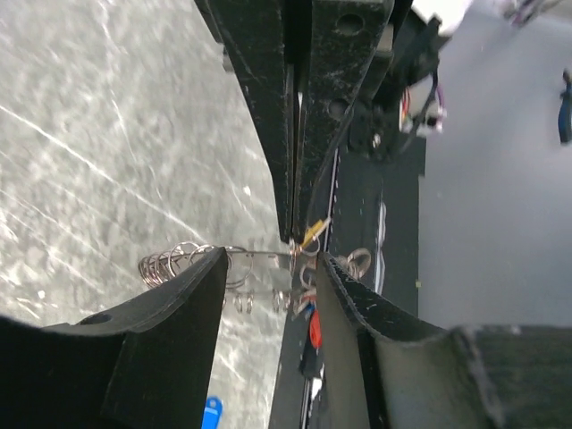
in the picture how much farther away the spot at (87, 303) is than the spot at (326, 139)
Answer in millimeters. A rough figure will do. The spot at (87, 303) sits 225 mm further back.
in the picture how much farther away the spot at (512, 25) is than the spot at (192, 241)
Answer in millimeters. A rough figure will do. The spot at (512, 25) sits 221 mm further back.
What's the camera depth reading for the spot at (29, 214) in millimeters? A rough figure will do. Around 380 mm.
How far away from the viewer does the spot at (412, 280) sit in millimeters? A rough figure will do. It's 424 mm away.
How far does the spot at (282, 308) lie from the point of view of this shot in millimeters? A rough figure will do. Estimated at 391 mm.
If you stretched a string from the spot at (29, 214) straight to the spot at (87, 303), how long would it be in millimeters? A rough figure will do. I'd say 120 mm.
